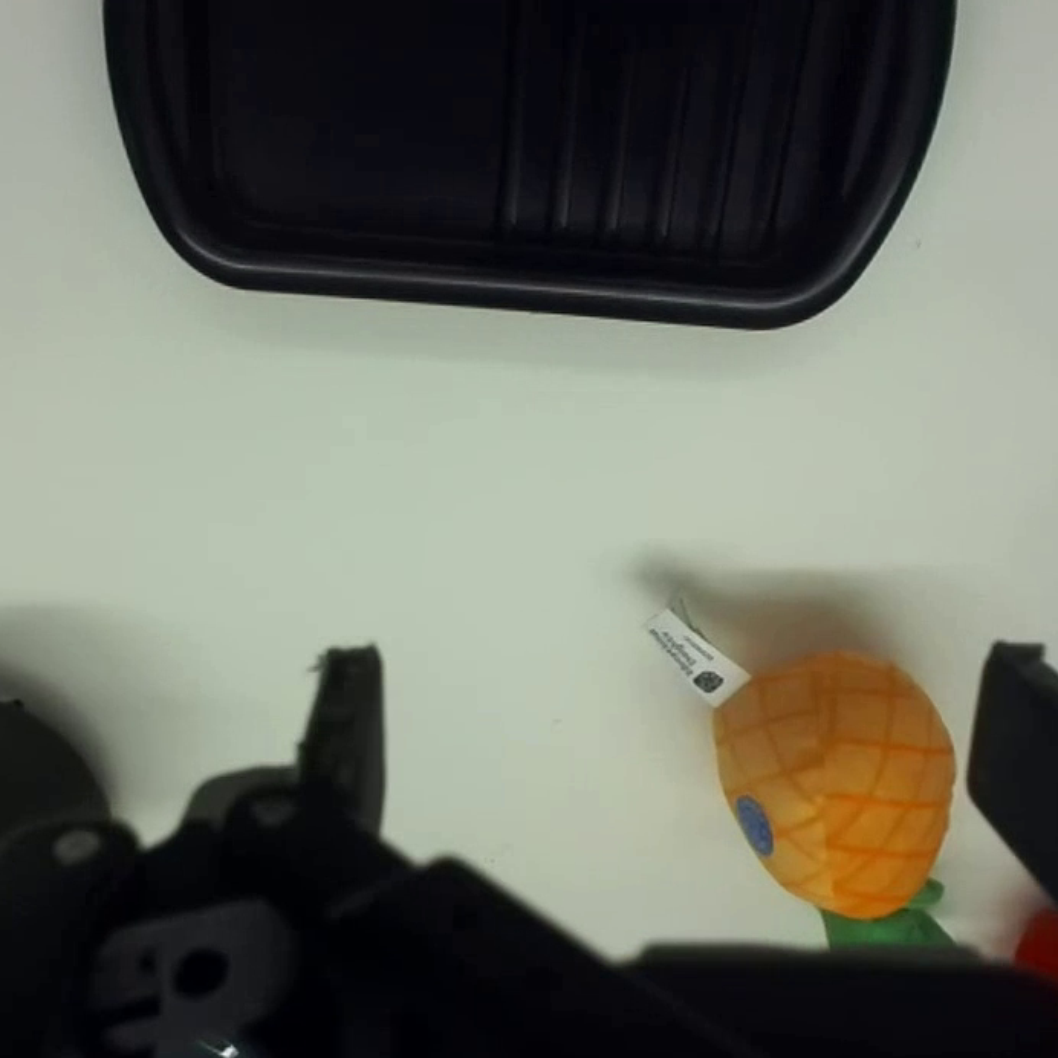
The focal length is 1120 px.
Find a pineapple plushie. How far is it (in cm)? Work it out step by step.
Position in the image: (837, 754)
Edges: (802, 661), (888, 918)
Size in pixels = √((888 − 802)² + (918 − 661)²) = 271 px
True size ≈ 9.9 cm
Depth = focal length × true size / size in pixels = 1120 × 9.9 / 271 = 40.9 cm
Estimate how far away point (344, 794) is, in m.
0.125
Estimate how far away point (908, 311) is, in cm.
39.2
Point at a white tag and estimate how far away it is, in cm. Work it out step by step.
Position in the image: (714, 675)
Edges: (647, 621), (733, 692)
Size in pixels = √((733 − 647)² + (692 − 621)²) = 112 px
True size ≈ 4.2 cm
Depth = focal length × true size / size in pixels = 1120 × 4.2 / 112 = 42.0 cm
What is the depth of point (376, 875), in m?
0.101
